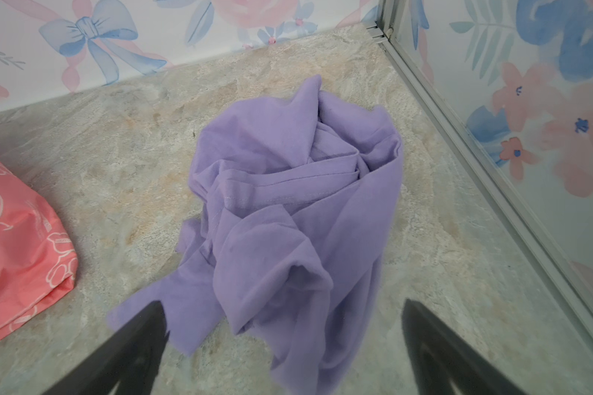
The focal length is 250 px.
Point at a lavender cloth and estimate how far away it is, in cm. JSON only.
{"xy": [297, 167], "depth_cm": 24.3}
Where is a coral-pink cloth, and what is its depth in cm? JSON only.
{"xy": [12, 261], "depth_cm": 25.5}
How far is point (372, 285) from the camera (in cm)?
19.1
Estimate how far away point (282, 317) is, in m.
0.164
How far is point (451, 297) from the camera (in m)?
0.217
